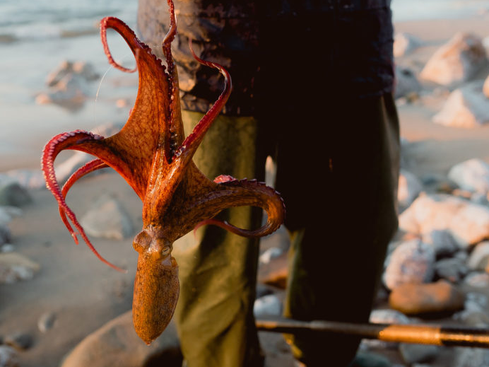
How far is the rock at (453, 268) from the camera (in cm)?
303.9
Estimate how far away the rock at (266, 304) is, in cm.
278.5
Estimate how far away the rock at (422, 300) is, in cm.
272.5
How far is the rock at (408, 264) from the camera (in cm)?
293.2
